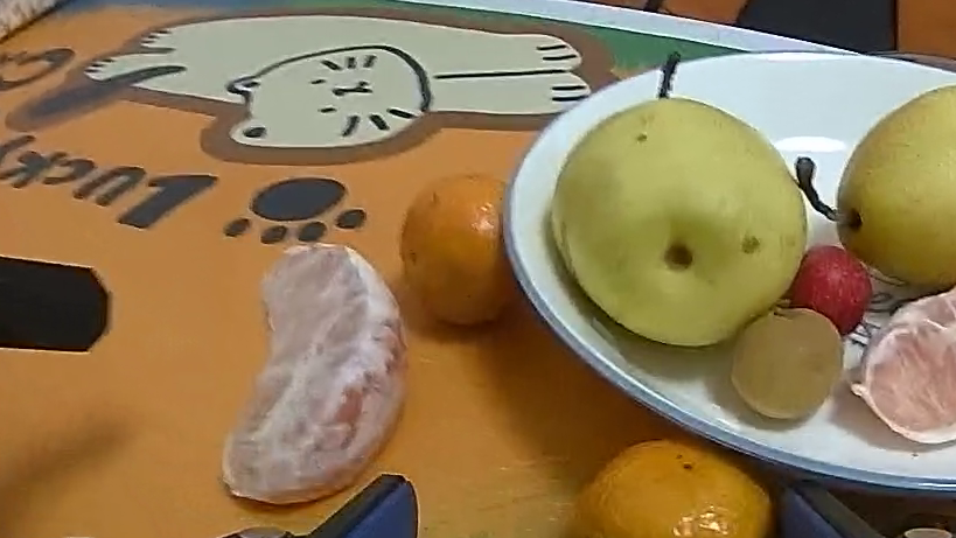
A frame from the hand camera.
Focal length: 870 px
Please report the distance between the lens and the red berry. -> 215 millimetres
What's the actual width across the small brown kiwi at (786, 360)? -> 26 millimetres
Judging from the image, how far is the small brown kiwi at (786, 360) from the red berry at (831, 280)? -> 30 millimetres
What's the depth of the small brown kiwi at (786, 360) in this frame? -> 198 millimetres
